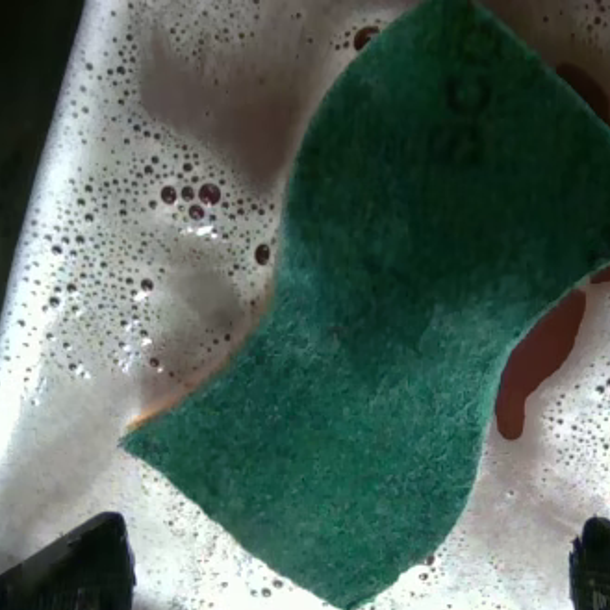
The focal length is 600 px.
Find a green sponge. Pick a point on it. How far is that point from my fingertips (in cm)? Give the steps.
Where the fingertips would meet: at (348, 548), depth ~ 9.5 cm
Green sponge: at (470, 193), depth ~ 11.3 cm
Ahead = object depth - fingertip depth = 11.3 - 9.5 = 1.8 cm
Right of the fingertips ~ 2.3 cm
Down from the fingertips ~ -6.0 cm
Straight-line distance = sqrt(ahead**2 + right**2 + down**2) = sqrt(1.8**2 + 2.3**2 + (-6.0)**2) = 6.7 cm
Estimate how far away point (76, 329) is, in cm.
14.0
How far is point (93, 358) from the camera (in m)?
0.14
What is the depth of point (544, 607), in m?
0.16
